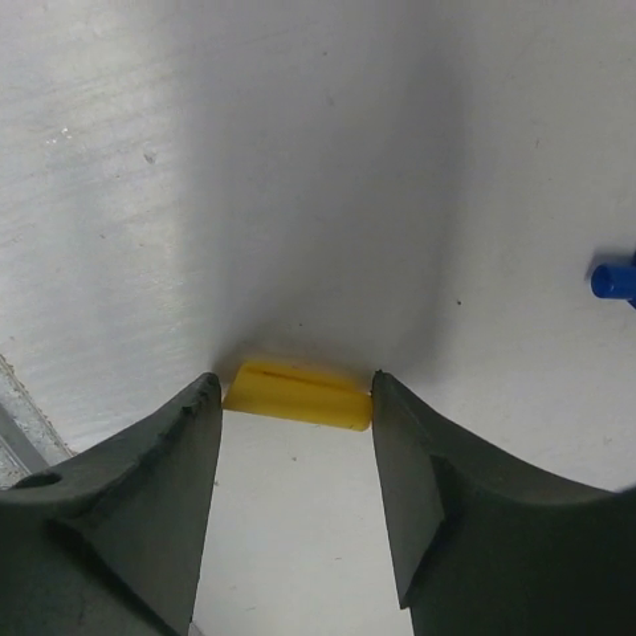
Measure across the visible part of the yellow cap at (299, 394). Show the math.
Physical size ≈ 1.5 cm
Opposite edges: (296, 419), (304, 368)
Apparent size = sqrt((304 - 296)^2 + (419 - 368)^2) = 52 px
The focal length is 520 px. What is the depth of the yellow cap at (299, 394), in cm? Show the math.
Depth = focal length * physical size / apparent size = 520 * 1.5 / 52 = 15.0 cm
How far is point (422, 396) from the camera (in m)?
0.156
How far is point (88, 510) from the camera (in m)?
0.056
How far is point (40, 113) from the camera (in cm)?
10.9
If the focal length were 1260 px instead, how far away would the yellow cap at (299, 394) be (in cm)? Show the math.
Depth = focal length * physical size / apparent size = 1260 * 1.5 / 52 = 36.3 cm
